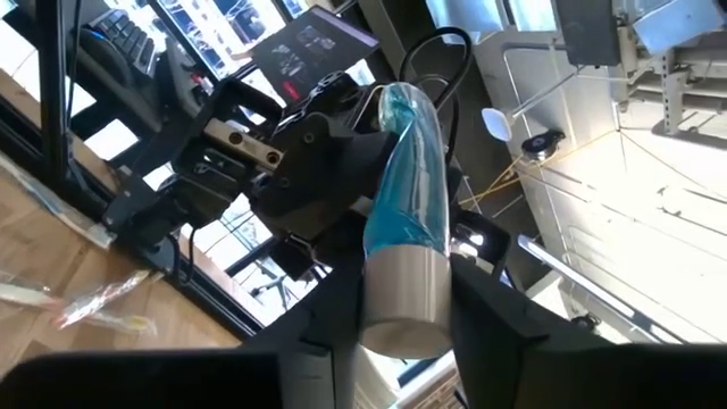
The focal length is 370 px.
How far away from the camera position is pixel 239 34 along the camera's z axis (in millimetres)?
2859

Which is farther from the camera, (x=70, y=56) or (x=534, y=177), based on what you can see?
(x=534, y=177)

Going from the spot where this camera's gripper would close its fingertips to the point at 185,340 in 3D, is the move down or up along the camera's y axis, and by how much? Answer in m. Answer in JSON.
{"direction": "down", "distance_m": 0.177}

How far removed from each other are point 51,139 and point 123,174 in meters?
0.169

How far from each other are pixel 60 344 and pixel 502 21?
10.958 feet

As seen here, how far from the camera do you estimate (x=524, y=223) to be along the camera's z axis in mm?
4585

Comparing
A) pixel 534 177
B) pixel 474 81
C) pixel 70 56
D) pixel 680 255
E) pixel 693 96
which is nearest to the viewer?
pixel 70 56

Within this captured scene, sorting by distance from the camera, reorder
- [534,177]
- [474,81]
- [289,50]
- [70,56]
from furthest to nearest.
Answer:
[534,177] → [474,81] → [289,50] → [70,56]

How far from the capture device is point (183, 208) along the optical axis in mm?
539

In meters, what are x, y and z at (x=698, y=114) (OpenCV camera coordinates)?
(2.065, -0.566, 2.292)

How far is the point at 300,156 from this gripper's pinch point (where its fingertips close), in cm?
8.8

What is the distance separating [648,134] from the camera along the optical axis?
8.910ft

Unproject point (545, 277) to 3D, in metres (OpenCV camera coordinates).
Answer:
(2.360, 0.999, 4.932)

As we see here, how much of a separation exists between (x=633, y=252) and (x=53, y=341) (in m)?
4.292

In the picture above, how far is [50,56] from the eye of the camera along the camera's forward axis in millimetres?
421

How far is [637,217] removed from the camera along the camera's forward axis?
3243 millimetres

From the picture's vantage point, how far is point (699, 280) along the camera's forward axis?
3065 mm

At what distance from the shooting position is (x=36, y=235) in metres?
0.401

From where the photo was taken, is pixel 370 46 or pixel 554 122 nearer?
pixel 370 46

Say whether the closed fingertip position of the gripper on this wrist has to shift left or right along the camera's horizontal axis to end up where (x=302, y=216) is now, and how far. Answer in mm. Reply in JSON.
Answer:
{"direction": "left", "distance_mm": 40}

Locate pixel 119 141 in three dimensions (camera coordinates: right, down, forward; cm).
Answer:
(-53.2, -13.2, 76.8)

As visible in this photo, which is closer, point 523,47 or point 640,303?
point 523,47

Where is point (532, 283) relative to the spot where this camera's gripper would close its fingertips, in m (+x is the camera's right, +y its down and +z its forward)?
(2.148, 1.049, 4.788)

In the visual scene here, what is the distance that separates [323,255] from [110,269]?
417 millimetres

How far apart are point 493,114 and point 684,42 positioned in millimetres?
1075

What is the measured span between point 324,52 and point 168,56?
0.430 meters

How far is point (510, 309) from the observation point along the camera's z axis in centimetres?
7.0
